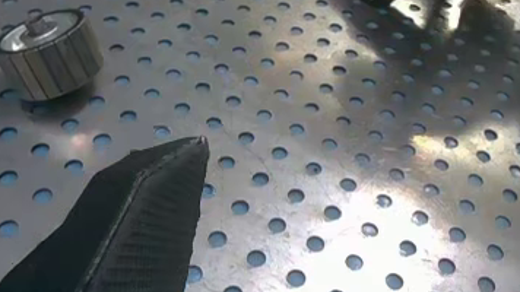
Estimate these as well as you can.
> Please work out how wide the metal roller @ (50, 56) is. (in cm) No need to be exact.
Around 4 cm.
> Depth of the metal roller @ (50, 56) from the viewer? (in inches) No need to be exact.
Around 9 in.
